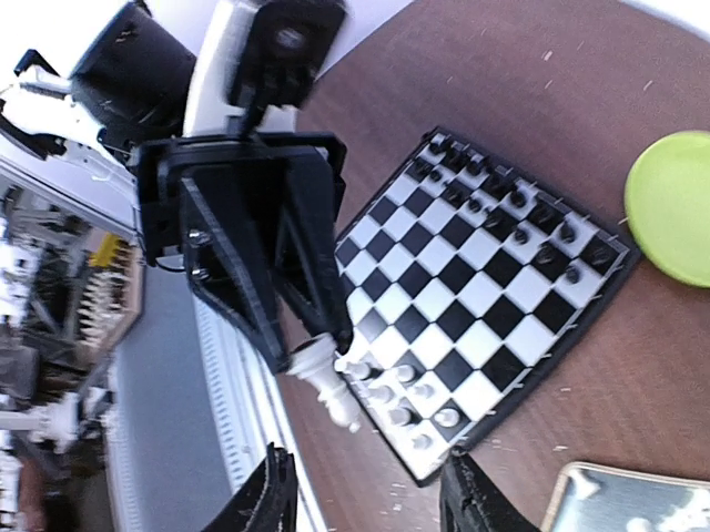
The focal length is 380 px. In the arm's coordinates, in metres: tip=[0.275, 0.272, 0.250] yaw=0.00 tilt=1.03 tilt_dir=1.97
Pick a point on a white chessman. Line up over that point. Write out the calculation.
White chessman: at (312, 359)
Going straight down, the gripper lands at: (526, 443)
Gap right in the picture ≈ -0.021 m
Gap up in the picture ≈ 0.034 m
Picture right, in the arm's axes = (cos(yaw), sin(yaw)) = (cos(0.00), sin(0.00)) = (1.000, 0.000)
Picture up, in the arm's axes = (-sin(yaw), cos(yaw)) = (0.000, 1.000)
Move = gap right × picture right + gap up × picture up = -0.021 × (1.000, 0.000) + 0.034 × (0.000, 1.000) = (-0.021, 0.034) m
Goal = tip + move = (0.275, 0.272) + (-0.021, 0.034) = (0.254, 0.306) m
Length of the move = √((-0.021)² + 0.034²) = 0.040 m
Lined up already (within 0.02 m)? 0.040 ≥ 0.02, so no
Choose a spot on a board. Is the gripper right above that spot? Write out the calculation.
Board: at (477, 274)
Going straight down, the gripper lands at: (526, 443)
Gap right in the picture ≈ -0.018 m
Gap up in the picture ≈ 0.154 m
Picture right, in the arm's axes = (cos(yaw), sin(yaw)) = (cos(0.00), sin(0.00)) = (1.000, 0.000)
Picture up, in the arm's axes = (-sin(yaw), cos(yaw)) = (0.000, 1.000)
Move = gap right × picture right + gap up × picture up = -0.018 × (1.000, 0.000) + 0.154 × (0.000, 1.000) = (-0.018, 0.154) m
Goal = tip + move = (0.275, 0.272) + (-0.018, 0.154) = (0.257, 0.426) m
Length of the move = √((-0.018)² + 0.154²) = 0.155 m
Lined up (within 0.02 m)? 0.155 ≥ 0.02, so no
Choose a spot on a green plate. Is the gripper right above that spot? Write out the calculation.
Green plate: at (669, 177)
Going straight down, the gripper lands at: (526, 443)
Gap right in the picture ≈ 0.189 m
Gap up in the picture ≈ 0.193 m
Picture right, in the arm's axes = (cos(yaw), sin(yaw)) = (cos(0.00), sin(0.00)) = (1.000, 0.000)
Picture up, in the arm's axes = (-sin(yaw), cos(yaw)) = (0.000, 1.000)
Move = gap right × picture right + gap up × picture up = 0.189 × (1.000, 0.000) + 0.193 × (0.000, 1.000) = (0.189, 0.193) m
Goal = tip + move = (0.275, 0.272) + (0.189, 0.193) = (0.464, 0.465) m
Length of the move = √(0.189² + 0.193²) = 0.270 m
Lined up (within 0.02 m)? 0.270 ≥ 0.02, so no
